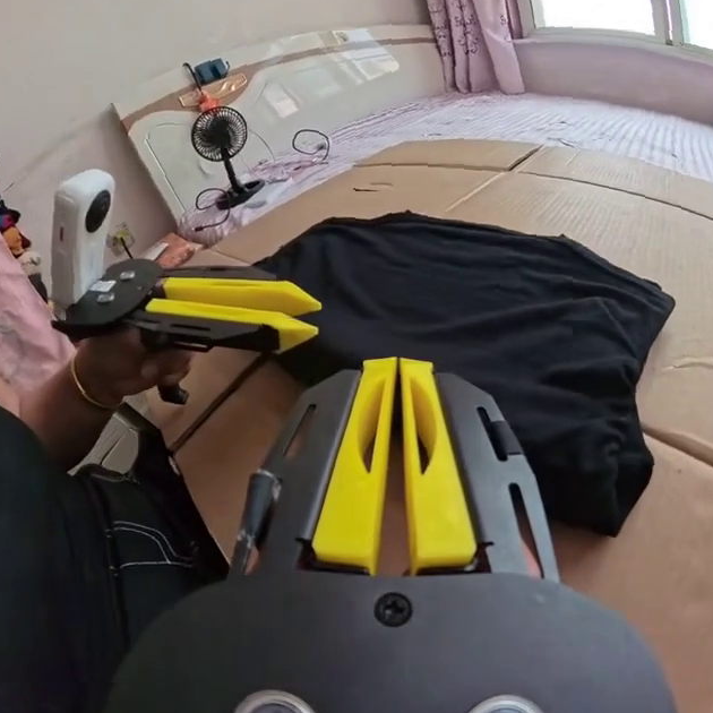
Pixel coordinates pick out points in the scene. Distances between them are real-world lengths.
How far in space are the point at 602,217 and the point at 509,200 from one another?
0.565ft

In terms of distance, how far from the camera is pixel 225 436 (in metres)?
0.333

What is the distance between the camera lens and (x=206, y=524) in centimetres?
26.6

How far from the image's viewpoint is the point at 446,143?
897mm

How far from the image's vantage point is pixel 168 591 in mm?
206

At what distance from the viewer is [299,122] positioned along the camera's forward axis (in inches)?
55.52

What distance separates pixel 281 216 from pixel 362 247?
1.346ft

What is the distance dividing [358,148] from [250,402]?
1264 millimetres

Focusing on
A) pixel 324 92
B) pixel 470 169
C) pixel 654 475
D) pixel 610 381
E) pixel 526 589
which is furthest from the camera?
pixel 324 92

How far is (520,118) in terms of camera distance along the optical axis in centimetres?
111.2

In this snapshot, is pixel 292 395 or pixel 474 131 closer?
pixel 292 395

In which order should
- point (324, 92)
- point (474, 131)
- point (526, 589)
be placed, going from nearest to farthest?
point (526, 589) → point (474, 131) → point (324, 92)

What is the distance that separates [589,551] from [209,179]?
166.3 cm

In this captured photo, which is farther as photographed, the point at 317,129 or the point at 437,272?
the point at 317,129

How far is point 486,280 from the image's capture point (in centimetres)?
34.1

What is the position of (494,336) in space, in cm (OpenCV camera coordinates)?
(13.0, -1.9, 28.2)

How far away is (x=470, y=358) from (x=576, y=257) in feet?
0.723

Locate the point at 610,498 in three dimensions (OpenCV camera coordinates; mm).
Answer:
(168, 96, 156)

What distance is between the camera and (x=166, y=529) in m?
0.271

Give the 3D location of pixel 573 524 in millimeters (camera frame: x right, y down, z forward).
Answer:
(145, 115, 165)

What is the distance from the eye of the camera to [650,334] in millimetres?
216

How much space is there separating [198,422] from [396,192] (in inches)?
24.00

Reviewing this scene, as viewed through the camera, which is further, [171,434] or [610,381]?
[171,434]
